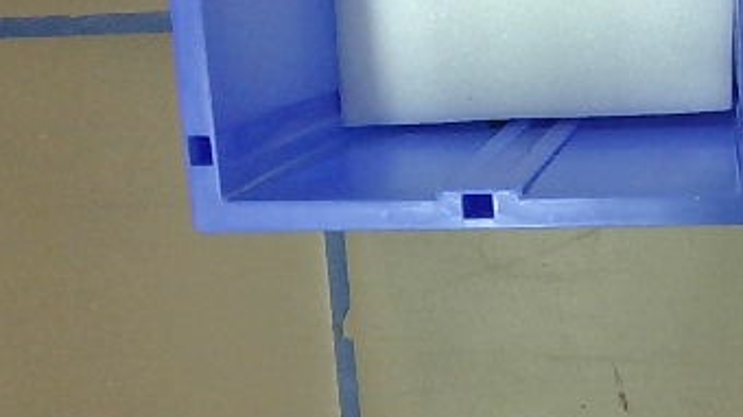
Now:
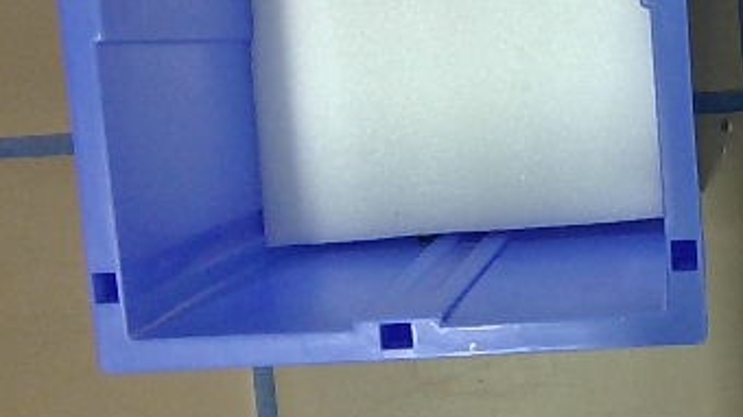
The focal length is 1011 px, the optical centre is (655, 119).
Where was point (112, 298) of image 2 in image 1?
[206, 160]
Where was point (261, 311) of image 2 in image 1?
[344, 181]
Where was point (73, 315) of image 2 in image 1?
[157, 187]
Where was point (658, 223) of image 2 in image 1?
[726, 114]
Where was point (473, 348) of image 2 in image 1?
[550, 220]
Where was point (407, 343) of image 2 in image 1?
[488, 213]
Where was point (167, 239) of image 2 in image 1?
[254, 109]
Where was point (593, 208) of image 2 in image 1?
[661, 98]
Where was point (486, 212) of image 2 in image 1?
[556, 99]
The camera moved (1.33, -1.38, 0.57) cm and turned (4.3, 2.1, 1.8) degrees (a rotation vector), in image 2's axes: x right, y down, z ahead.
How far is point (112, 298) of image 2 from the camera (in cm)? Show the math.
In image 1: (206, 160)
Lens distortion: small
Without the rotation = (206, 160) rotated by (-4.3, -2.1, -1.8) degrees = (161, 253)
Shift in x = 161 - 112 = 49 px
Pixels from centre = 161 - 655 = -494 px
Depth = (focal length * move right - pixels from centre * move ahead) / shift = (1011 * 1.33 - (-494) * 0.57) / 49 = (1344.63 - (-281.58)) / 49 = 1626.21 / 49 = 33.2 cm
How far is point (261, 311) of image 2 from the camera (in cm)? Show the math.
In image 1: (344, 181)
Lens distortion: small
Without the rotation = (344, 181) rotated by (-4.3, -2.1, -1.8) degrees = (304, 269)
Shift in x = 304 - 261 = 43 px
Pixels from centre = 304 - 655 = -351 px
Depth = (focal length * move right - pixels from centre * move ahead) / shift = (1011 * 1.33 - (-351) * 0.57) / 43 = (1344.63 - (-200.07)) / 43 = 1544.7 / 43 = 35.9 cm
